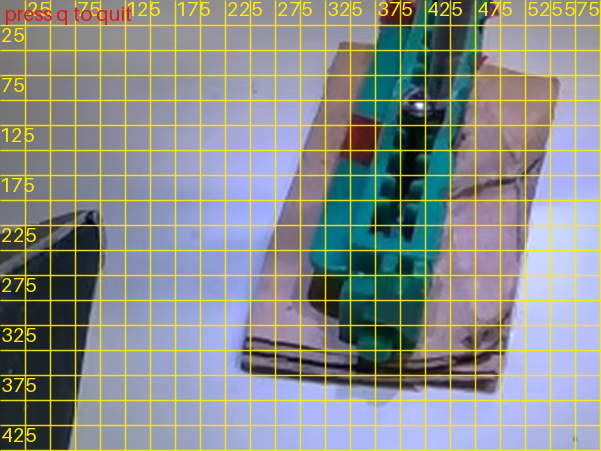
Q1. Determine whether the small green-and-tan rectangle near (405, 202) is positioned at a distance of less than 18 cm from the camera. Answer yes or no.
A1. yes

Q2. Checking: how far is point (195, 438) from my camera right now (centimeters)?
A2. 9.8 cm

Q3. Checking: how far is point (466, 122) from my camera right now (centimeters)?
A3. 12.0 cm

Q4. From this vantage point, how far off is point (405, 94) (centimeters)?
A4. 10.3 cm

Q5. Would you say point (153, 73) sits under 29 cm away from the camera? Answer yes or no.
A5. yes

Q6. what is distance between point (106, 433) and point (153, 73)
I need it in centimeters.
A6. 5.5 cm

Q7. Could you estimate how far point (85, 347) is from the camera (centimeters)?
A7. 10.4 cm

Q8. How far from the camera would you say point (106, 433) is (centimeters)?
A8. 9.8 cm

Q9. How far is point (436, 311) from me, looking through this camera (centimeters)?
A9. 10.2 cm

